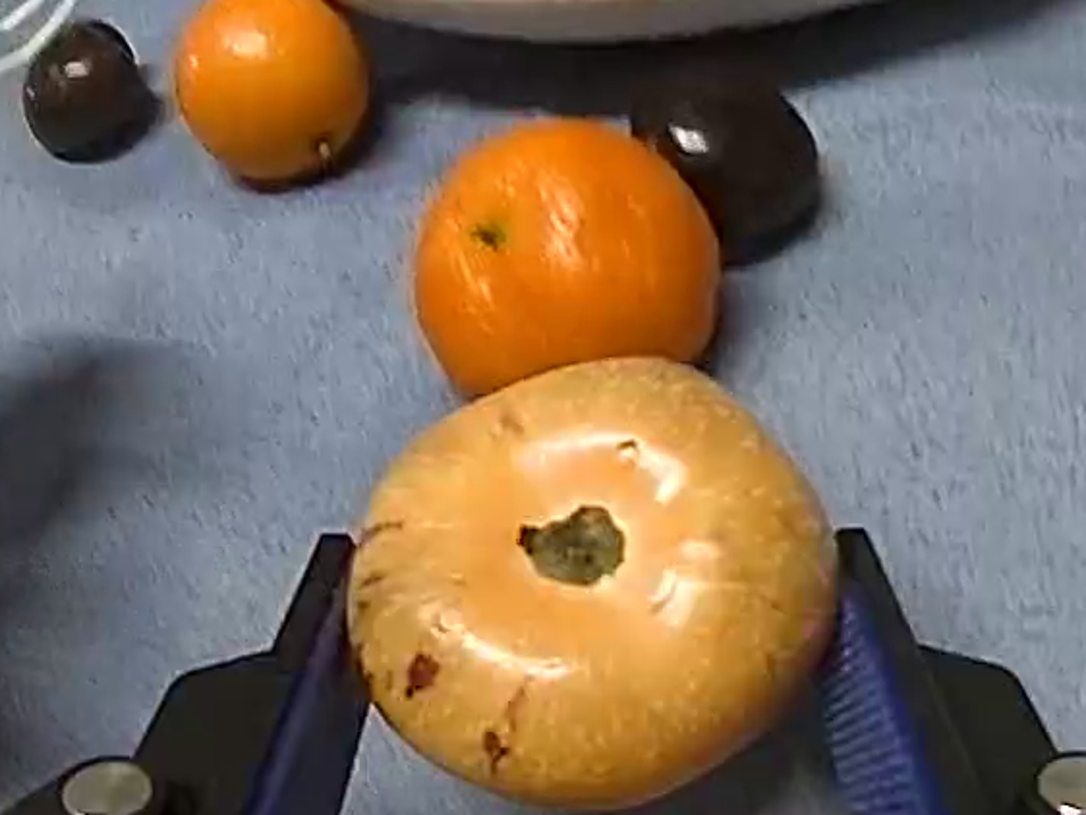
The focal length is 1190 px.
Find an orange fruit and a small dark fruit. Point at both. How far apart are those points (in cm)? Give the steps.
Orange fruit: pixel (569, 244), depth ≈ 15.7 cm
Small dark fruit: pixel (739, 147), depth ≈ 18.1 cm
Gap in the image plane ≈ 3.0 cm
Depth gap = 18.1 − 15.7 = 2.4 cm
Straight-line distance = √(gap in the image plane² + depth gap²) = √(3.0² + 2.4²) = 3.8 cm
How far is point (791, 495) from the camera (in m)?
0.106
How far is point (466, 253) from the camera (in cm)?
16.1
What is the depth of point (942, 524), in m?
0.154
